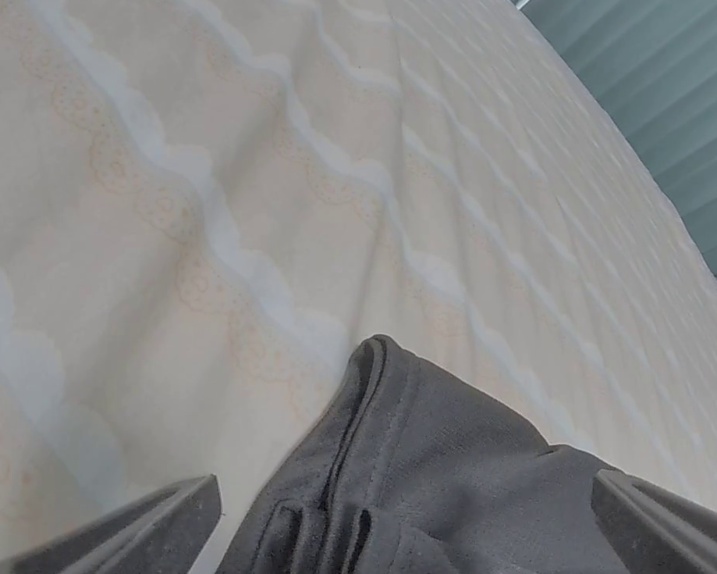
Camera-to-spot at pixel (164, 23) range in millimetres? 164
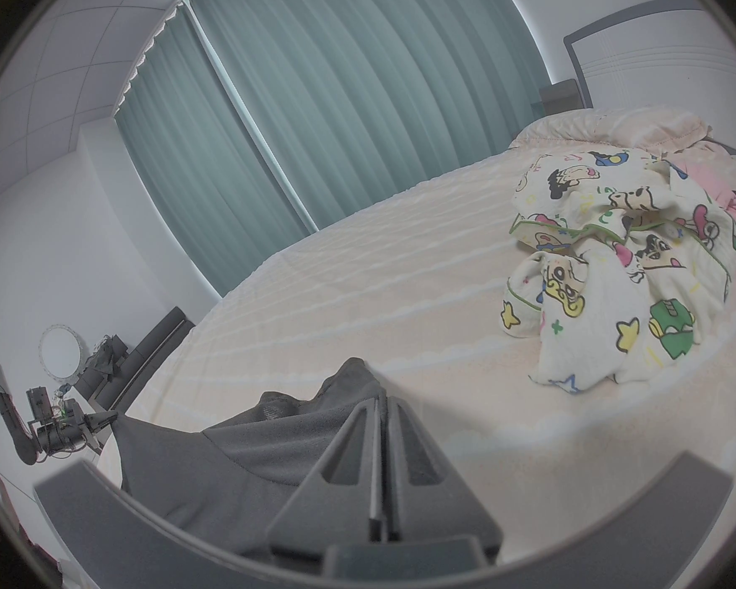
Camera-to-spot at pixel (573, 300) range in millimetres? 95
